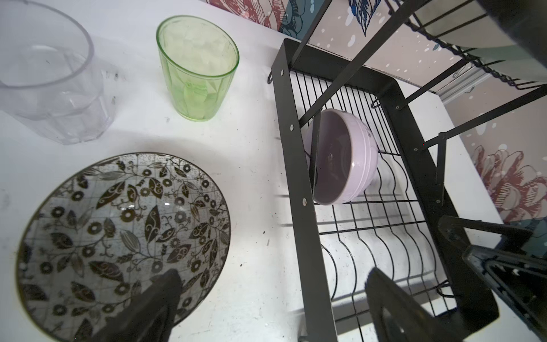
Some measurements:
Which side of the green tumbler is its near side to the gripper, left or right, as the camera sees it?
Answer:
Right.
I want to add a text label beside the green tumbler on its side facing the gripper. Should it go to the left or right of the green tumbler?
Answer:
Right.
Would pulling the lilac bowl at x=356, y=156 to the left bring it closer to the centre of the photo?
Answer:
Yes.
